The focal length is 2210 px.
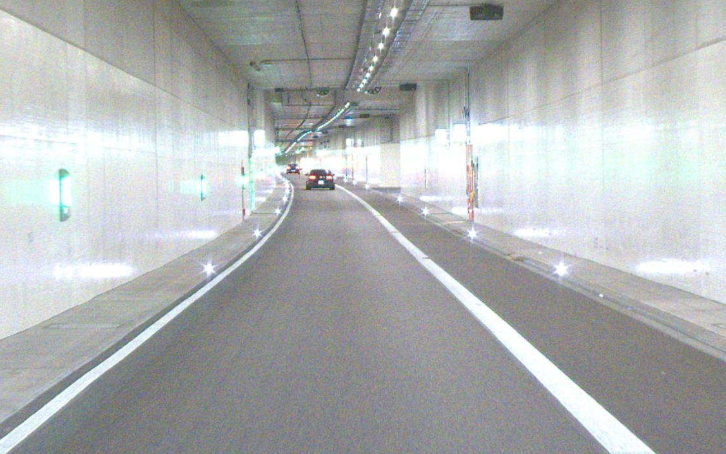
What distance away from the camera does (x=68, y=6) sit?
23557 mm

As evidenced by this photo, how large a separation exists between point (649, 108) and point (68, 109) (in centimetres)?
1267

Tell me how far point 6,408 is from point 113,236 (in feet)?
42.0

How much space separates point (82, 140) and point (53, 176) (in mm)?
2382

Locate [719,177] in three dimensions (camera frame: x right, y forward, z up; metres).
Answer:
(4.36, 26.97, 0.60)

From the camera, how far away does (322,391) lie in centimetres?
1605

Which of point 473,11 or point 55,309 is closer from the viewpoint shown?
point 55,309

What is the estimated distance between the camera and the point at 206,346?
20117mm

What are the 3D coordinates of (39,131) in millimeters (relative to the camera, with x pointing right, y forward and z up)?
(-3130, 21320, 921)

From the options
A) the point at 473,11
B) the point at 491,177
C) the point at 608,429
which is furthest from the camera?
the point at 491,177

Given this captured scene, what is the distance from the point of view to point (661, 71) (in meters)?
31.8

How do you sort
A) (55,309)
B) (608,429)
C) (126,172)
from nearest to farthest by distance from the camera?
(608,429), (55,309), (126,172)

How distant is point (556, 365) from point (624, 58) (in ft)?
61.8

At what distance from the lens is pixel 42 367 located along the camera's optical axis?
1746 centimetres

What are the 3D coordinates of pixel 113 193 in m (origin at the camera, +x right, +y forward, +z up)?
(-3.12, 27.54, 0.41)

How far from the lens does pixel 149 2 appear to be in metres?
32.8

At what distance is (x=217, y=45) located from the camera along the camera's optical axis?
160 feet

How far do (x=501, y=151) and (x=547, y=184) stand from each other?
14016 millimetres

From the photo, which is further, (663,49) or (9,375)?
(663,49)

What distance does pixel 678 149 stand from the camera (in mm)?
30446

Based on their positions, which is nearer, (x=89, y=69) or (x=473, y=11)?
(x=89, y=69)

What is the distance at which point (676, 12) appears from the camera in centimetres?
3028

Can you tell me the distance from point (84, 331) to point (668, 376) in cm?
653
